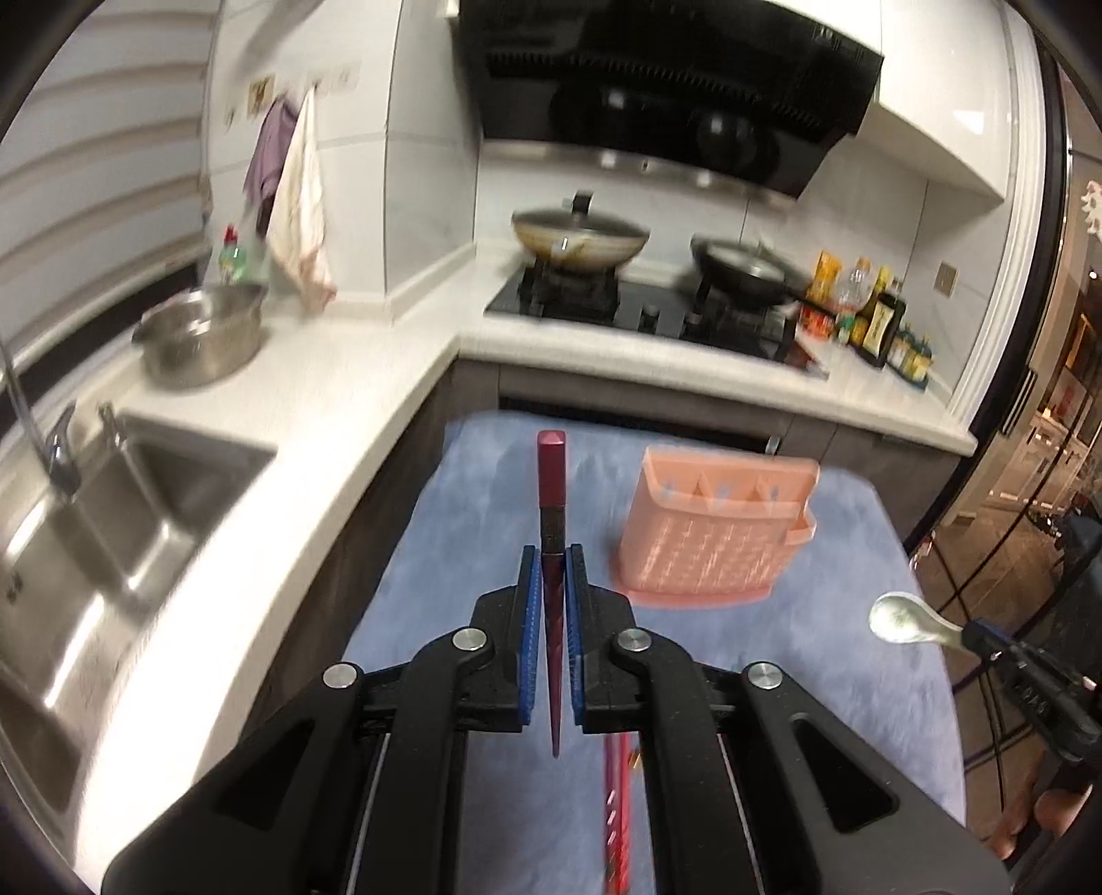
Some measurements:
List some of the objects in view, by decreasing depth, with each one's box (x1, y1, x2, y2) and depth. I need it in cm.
- black gas stove: [486, 262, 827, 379]; 93.6 cm
- black wok: [691, 236, 796, 311]; 79.9 cm
- stainless steel pot: [512, 192, 649, 272]; 76.7 cm
- white towel: [267, 87, 336, 313]; 56.4 cm
- pink plastic utensil holder: [617, 448, 820, 608]; 33.0 cm

